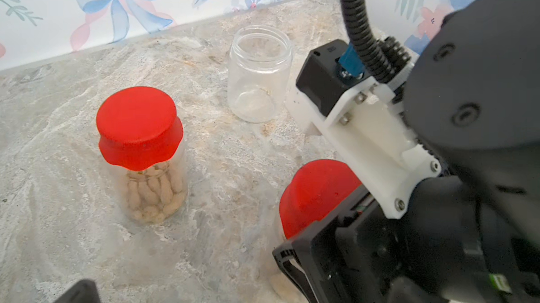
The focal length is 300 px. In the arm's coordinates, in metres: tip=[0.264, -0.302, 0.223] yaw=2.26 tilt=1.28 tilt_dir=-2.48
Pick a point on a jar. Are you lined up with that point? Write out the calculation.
Jar: at (141, 131)
Going straight down, the gripper lands: below the image
Offset right in the image ≈ -0.076 m
Offset up in the image ≈ 0.133 m
Image right, in the arm's axes = (cos(yaw), sin(yaw)) = (cos(2.26), sin(2.26)) = (-0.636, 0.772)
Image up, in the arm's axes = (-sin(yaw), cos(yaw)) = (-0.772, -0.636)
Move = offset right × image right + offset up × image up = -0.076 × (-0.636, 0.772) + 0.133 × (-0.772, -0.636) = (-0.054, -0.143) m
New position = tip + move = (0.264, -0.302) + (-0.054, -0.143) = (0.210, -0.445) m
Length of the move = √((-0.054)² + (-0.143)²) = 0.153 m
Lined up (within 0.02 m)? 0.153 ≥ 0.02, so no
